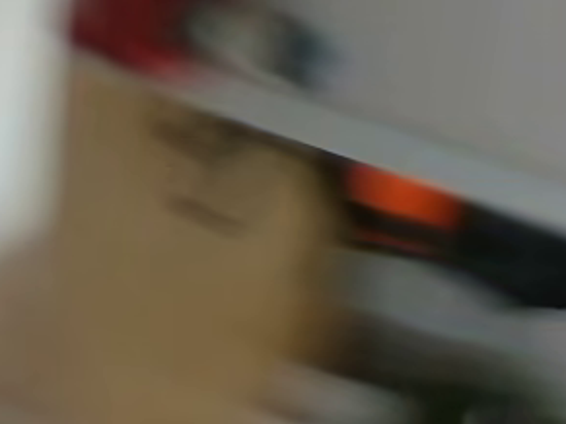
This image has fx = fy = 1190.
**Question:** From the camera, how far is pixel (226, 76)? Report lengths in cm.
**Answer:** 171.6 centimeters

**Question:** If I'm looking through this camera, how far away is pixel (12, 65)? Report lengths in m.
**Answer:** 0.774 meters

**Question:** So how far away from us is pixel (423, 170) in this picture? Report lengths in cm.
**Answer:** 167.6 centimeters

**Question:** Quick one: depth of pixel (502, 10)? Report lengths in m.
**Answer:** 1.542 meters

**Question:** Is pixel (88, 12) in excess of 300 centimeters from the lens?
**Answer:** No

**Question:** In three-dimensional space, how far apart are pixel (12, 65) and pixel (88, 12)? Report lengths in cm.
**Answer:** 76.6 centimeters

